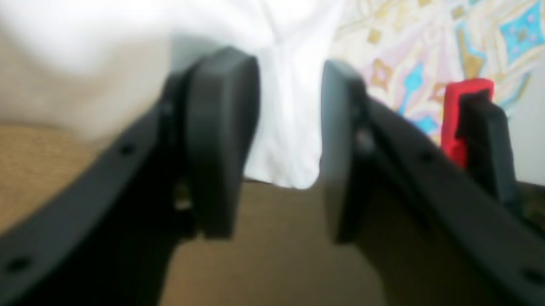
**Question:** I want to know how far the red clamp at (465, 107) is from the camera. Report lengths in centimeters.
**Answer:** approx. 24.3 centimeters

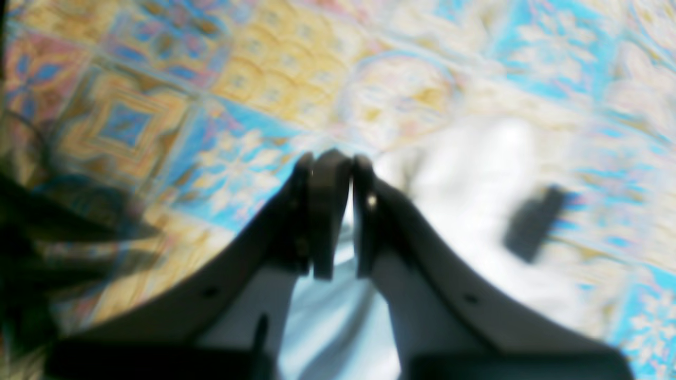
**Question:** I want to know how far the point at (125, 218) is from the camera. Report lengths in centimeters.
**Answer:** approx. 21.1 centimeters

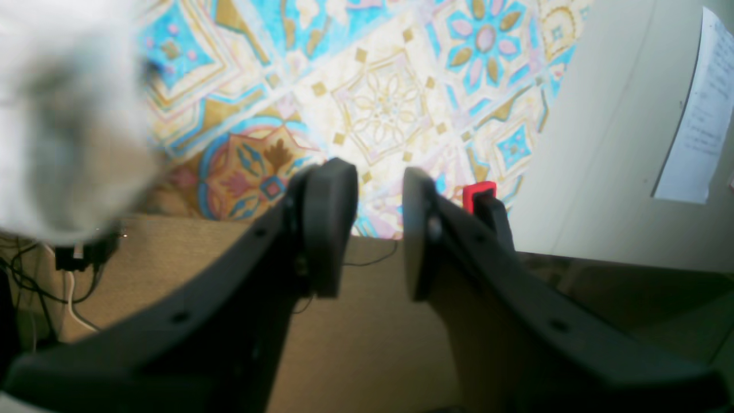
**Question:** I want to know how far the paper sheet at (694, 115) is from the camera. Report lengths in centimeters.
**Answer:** approx. 35.3 centimeters

